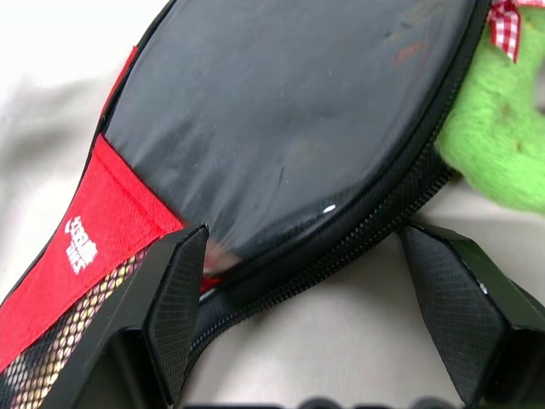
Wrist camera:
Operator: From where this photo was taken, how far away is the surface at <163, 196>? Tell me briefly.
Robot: 13.7cm or so.
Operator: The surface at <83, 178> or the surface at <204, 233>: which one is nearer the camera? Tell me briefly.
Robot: The surface at <204, 233> is the nearer one.
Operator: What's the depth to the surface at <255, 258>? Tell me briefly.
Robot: The camera is 9.3cm from the surface at <255, 258>.
